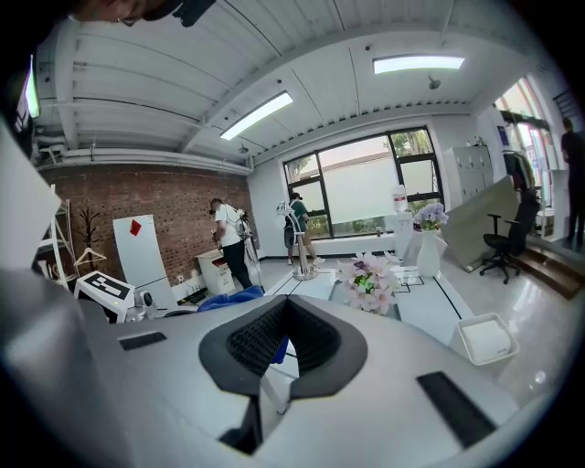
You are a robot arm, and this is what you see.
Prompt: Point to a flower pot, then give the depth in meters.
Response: x=371, y=280, 0.32m

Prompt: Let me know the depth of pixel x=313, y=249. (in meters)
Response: 2.80m.

